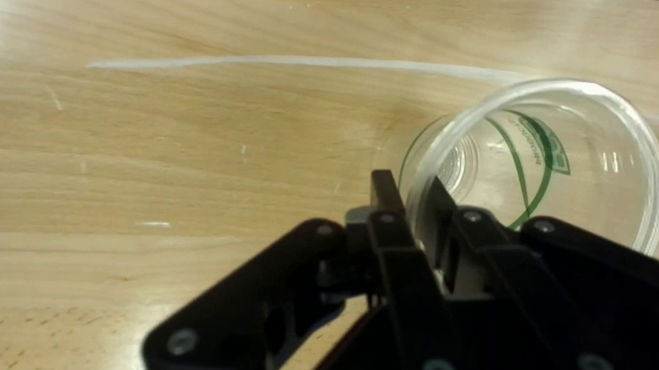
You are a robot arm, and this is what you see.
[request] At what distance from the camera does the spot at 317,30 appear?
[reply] The distance from the camera to the spot at 317,30 is 22 cm.
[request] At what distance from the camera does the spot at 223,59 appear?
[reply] The distance from the camera to the spot at 223,59 is 22 cm.
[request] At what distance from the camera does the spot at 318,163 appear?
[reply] The distance from the camera to the spot at 318,163 is 24 cm.
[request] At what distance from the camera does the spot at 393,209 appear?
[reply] The distance from the camera to the spot at 393,209 is 13 cm.
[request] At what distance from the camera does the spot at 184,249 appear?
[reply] The distance from the camera to the spot at 184,249 is 24 cm.
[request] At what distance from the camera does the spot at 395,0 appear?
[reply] The distance from the camera to the spot at 395,0 is 23 cm.
